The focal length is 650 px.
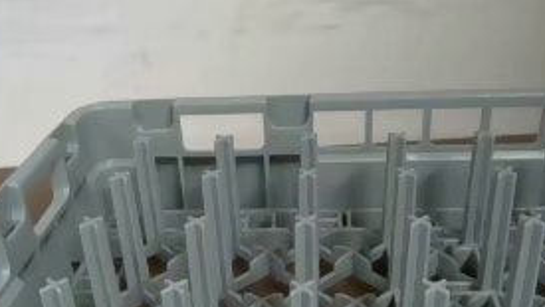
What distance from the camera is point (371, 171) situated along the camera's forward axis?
1.522 feet

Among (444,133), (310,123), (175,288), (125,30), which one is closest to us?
(175,288)

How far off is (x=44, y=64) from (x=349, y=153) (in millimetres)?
300

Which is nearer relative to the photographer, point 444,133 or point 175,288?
point 175,288

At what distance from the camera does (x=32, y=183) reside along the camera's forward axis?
0.362 metres

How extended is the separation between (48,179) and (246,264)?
0.146 m

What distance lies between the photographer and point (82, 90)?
60.0 cm

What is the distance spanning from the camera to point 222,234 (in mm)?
402

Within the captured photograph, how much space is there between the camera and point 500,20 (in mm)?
599

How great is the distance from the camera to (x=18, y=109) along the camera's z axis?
1.981 feet

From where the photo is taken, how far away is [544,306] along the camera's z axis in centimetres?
36.5

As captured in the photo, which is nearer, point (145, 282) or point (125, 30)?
point (145, 282)

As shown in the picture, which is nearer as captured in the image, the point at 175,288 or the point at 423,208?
the point at 175,288

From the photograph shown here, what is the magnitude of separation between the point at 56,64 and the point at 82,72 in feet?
0.078

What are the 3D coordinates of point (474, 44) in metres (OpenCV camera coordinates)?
(0.183, -0.097, 0.606)

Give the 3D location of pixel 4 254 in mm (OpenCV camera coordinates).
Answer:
(-138, 52, 324)

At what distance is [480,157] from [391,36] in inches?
7.38

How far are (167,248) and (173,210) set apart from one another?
0.037 m

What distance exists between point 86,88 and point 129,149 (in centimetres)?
15.4

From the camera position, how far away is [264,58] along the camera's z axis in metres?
0.600

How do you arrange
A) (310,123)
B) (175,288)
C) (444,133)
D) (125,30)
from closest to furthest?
(175,288) → (310,123) → (125,30) → (444,133)

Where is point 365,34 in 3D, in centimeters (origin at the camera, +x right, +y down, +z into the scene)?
(8.3, -10.5, 59.7)

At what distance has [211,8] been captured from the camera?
1.907ft
